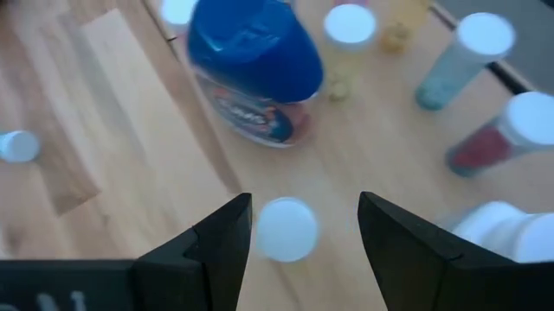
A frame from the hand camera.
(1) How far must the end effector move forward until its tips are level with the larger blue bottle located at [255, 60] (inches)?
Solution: 0.9 in
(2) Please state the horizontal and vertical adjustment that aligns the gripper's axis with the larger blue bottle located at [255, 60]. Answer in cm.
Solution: 2.1 cm to the left, 5.3 cm up
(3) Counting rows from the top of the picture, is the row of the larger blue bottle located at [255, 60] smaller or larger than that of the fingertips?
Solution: smaller
